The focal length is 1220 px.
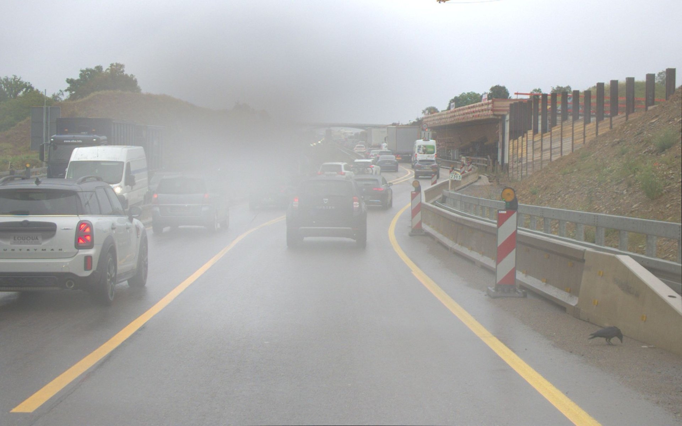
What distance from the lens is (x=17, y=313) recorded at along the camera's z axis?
13.9 m

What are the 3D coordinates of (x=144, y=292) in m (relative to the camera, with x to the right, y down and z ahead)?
(-2.26, 0.97, 14.20)

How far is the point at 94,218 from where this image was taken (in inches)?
554

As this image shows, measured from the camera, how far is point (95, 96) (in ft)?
45.9

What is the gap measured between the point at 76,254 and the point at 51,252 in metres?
0.28

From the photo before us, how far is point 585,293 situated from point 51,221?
6.43 meters

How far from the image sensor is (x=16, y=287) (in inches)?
550

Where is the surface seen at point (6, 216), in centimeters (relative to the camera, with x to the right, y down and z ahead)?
(-380, 9, 1395)

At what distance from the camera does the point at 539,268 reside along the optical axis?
653 inches

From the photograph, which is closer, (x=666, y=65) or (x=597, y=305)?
(x=597, y=305)

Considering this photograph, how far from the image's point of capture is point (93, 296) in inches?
551

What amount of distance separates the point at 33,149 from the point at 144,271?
1.88 metres

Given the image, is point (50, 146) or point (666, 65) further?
point (666, 65)

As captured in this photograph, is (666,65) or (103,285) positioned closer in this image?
(103,285)

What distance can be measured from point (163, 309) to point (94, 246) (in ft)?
4.08

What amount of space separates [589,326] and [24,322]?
642cm

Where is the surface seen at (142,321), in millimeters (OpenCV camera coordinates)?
(-2236, 1278, 13868)

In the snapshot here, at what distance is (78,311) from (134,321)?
0.69 meters

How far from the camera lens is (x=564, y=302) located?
647 inches

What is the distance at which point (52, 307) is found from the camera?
45.6 ft

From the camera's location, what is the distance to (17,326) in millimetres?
13820
